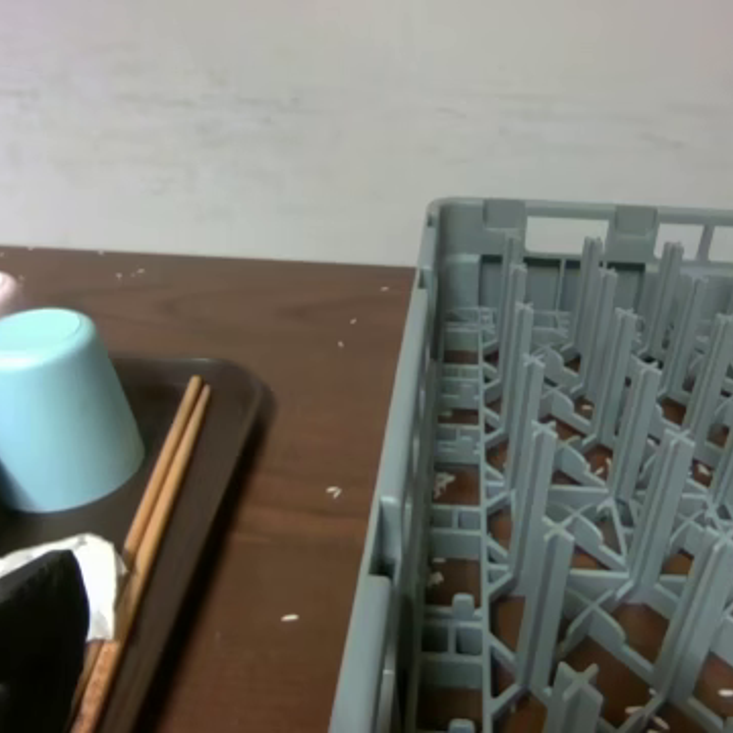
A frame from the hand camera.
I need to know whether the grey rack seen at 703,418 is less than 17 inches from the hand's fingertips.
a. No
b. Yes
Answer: b
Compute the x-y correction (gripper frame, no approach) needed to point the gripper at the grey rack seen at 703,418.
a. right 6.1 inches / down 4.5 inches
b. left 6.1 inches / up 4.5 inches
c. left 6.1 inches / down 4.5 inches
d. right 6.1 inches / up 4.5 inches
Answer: a
